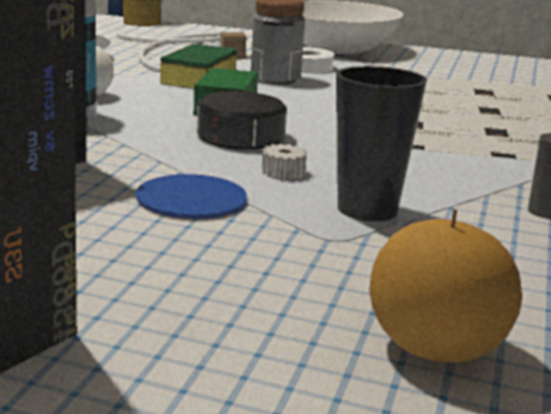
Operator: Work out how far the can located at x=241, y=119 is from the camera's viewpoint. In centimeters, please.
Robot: 80.9
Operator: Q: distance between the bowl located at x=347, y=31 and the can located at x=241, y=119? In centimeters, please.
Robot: 41.9
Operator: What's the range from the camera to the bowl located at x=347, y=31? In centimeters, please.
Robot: 118.0
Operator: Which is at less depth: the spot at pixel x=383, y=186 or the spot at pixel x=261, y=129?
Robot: spot at pixel x=383, y=186
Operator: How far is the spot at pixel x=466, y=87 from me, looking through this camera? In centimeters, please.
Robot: 109.2
